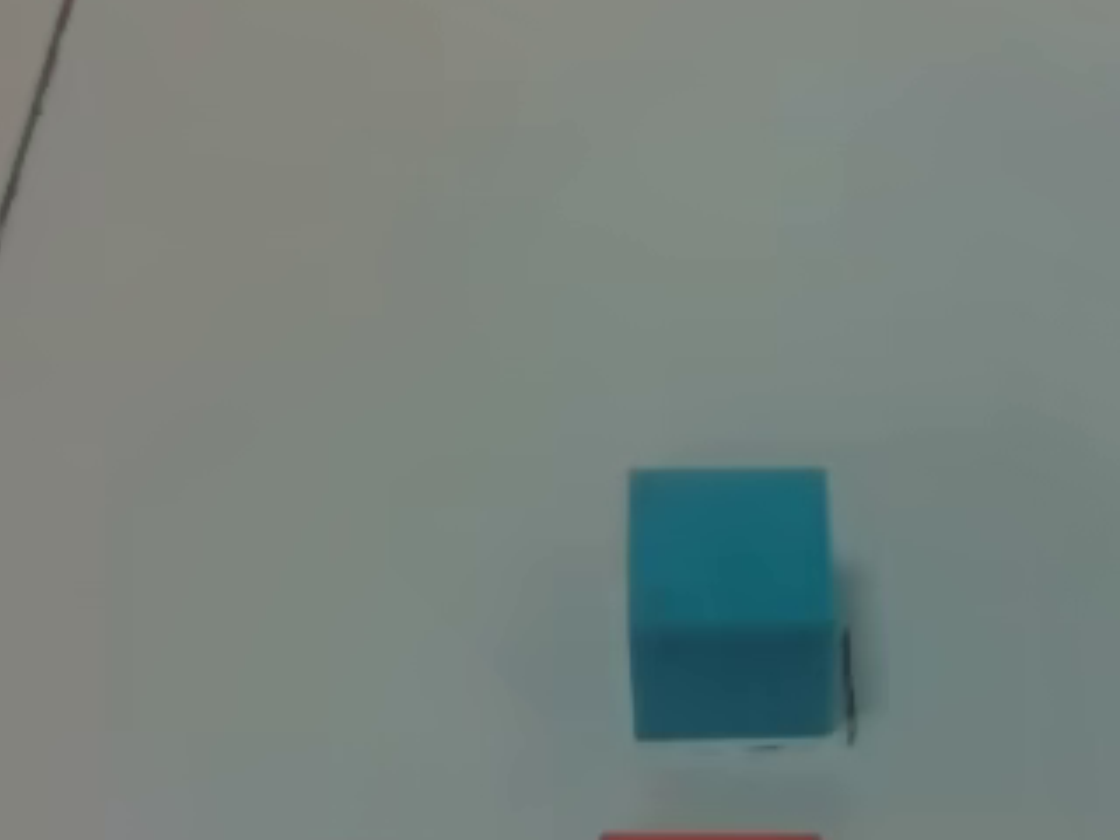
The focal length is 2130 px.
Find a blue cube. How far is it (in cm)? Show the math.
Location: (733, 589)
Opposite edges: (730, 472), (736, 738)
Span in the image = √((736 - 730)² + (738 - 472)²) = 266 px
Actual span ≈ 5.4 cm
Distance from the camera = focal length · actual span / span in the image = 2130 · 5.4 / 266 = 43.2 cm
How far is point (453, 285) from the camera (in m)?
0.518
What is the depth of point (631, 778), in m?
0.430
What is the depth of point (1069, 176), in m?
0.555
